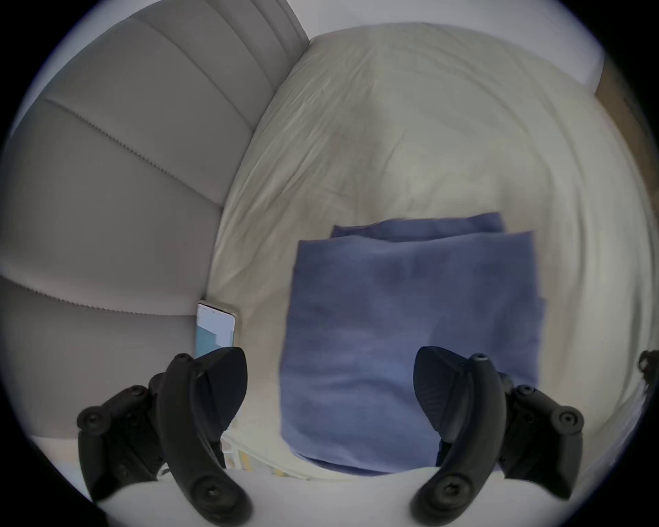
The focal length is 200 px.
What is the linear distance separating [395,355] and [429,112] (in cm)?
28.8

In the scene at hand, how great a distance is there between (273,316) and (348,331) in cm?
8.2

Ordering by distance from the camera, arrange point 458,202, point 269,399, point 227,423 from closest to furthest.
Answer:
1. point 227,423
2. point 458,202
3. point 269,399

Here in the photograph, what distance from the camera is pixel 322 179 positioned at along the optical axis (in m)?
0.210

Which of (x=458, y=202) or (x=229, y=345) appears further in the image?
(x=229, y=345)

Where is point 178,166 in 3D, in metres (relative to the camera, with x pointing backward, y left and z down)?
(-0.173, 0.186, -0.120)

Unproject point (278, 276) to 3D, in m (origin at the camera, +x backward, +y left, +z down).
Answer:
(-0.202, 0.054, 0.013)

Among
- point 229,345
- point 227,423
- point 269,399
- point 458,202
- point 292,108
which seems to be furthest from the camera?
point 292,108

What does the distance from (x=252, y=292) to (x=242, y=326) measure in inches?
1.70

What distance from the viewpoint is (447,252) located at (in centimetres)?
14.6

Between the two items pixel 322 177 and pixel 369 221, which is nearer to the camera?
pixel 369 221

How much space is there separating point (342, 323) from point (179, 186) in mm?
246

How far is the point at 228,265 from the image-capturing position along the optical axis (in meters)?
0.232

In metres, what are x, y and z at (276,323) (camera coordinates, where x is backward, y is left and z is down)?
(-0.191, 0.054, 0.061)

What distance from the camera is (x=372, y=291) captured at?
16.1 centimetres

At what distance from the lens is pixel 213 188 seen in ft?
0.767

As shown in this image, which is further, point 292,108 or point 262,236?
point 292,108

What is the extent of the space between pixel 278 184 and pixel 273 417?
0.927 feet

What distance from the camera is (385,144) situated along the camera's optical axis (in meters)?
0.193

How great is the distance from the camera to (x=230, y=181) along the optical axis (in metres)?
0.261

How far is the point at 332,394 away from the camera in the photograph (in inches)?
5.94

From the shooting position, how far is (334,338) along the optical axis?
0.163 meters

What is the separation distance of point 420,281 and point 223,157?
30.7 cm
